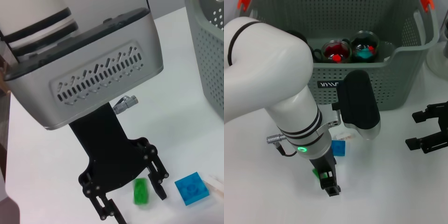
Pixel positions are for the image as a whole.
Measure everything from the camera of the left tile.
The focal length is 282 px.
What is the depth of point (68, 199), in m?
0.391
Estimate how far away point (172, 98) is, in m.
0.496
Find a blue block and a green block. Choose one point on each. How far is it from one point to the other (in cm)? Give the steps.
Blue block: pixel (191, 188), depth ≈ 34.0 cm
Green block: pixel (140, 191), depth ≈ 35.1 cm
Offset in the image plane ≈ 6.1 cm
Depth offset = 35.1 - 34.0 = 1.1 cm
Total distance = sqrt(offset in the image plane^2 + depth offset^2) = sqrt(6.1^2 + 1.1^2) = 6.2 cm
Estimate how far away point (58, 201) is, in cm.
39.4
